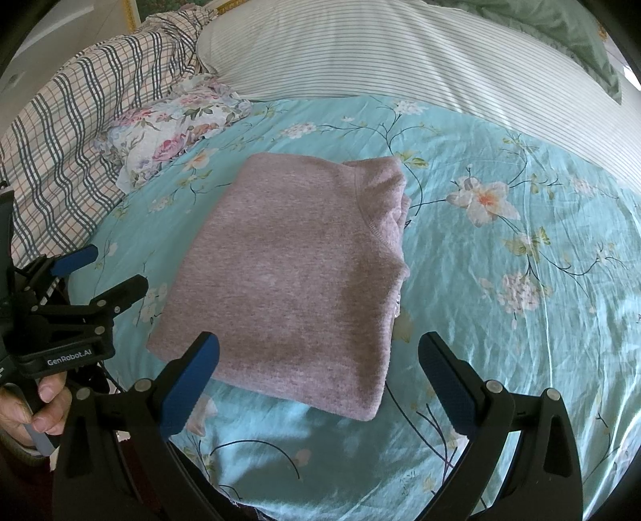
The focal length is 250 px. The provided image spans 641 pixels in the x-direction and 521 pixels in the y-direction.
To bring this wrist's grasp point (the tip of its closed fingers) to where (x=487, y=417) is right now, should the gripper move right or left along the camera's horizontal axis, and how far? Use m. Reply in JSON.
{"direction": "right", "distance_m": 0.050}

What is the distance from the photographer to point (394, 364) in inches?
7.16

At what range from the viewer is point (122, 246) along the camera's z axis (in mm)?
362

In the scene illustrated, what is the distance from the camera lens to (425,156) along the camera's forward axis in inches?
13.89

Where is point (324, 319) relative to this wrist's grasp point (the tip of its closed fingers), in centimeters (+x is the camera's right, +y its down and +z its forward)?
(0.4, 0.5, 5.6)

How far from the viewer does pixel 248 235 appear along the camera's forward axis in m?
0.246

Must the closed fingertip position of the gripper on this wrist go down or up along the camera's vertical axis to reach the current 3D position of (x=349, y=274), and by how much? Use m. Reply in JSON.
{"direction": "up", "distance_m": 0.029}

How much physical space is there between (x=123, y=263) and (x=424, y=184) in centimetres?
50.2

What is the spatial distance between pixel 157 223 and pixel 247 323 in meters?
0.322

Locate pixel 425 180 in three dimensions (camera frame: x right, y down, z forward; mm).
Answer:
(160, -125, 328)

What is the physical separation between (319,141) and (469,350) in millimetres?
415

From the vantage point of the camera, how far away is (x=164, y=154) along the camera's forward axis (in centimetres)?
52.6

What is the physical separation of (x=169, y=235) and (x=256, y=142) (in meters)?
0.270

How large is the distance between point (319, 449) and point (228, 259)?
0.622ft

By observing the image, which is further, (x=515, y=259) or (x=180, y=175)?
(x=180, y=175)

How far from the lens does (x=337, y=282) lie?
0.661 ft

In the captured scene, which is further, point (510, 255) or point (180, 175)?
point (180, 175)

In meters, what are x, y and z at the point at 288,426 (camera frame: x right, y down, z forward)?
(-0.024, 0.131, 0.169)

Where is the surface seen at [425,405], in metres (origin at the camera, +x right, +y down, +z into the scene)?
(0.078, 0.102, 0.146)

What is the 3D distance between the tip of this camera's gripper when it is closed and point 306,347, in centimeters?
4.7

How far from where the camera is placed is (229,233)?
9.97 inches

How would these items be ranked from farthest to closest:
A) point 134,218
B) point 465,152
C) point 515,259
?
point 134,218, point 465,152, point 515,259

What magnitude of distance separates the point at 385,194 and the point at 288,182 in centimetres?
12.0

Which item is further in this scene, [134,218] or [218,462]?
[134,218]

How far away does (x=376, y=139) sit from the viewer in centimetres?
39.4

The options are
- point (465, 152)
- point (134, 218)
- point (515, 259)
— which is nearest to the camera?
point (515, 259)

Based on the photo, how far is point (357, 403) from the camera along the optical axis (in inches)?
5.46
